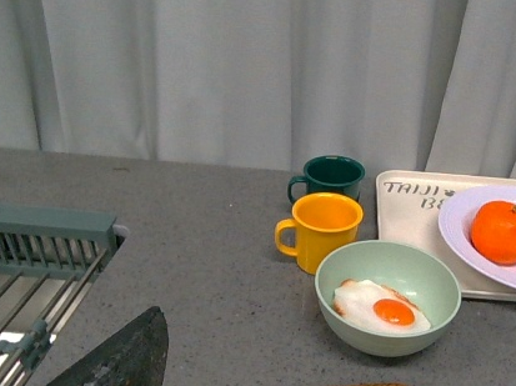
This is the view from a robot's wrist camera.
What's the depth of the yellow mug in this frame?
57.6 cm

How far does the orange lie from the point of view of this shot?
55.6 cm

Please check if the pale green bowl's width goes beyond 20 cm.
no

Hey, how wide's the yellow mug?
9.1 cm

